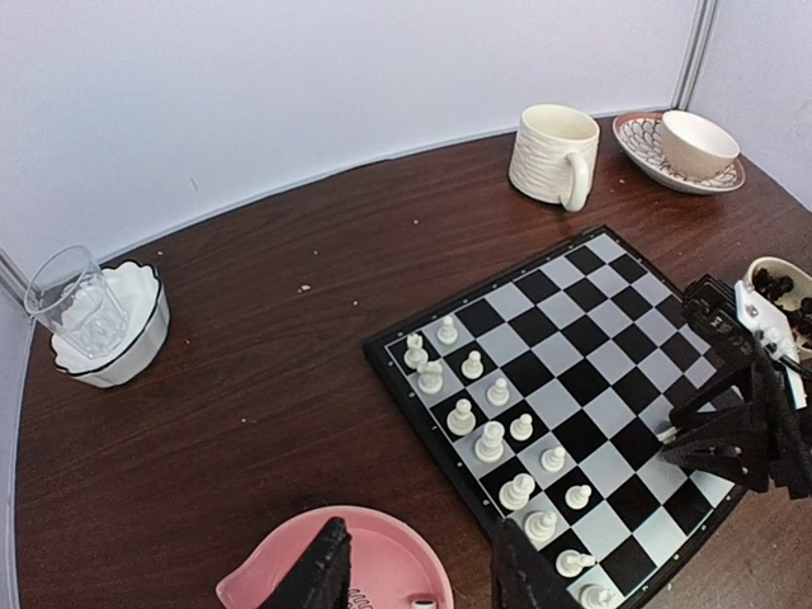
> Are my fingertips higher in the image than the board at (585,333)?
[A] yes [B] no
B
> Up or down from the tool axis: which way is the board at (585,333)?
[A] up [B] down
B
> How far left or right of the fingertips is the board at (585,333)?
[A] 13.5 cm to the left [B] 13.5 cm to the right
B
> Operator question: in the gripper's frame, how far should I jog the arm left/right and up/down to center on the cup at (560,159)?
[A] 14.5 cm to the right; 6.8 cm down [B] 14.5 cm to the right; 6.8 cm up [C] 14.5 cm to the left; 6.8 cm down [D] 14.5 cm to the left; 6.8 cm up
B
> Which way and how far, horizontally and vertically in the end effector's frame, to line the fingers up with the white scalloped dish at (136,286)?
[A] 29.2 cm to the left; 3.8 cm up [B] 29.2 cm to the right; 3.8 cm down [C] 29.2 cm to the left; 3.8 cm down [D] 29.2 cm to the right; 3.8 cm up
C
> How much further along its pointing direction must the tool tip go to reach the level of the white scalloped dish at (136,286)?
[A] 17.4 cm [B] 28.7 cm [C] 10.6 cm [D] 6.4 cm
B
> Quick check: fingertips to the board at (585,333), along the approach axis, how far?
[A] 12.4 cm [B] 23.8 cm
B
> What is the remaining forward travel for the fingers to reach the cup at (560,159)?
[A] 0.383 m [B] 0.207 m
A
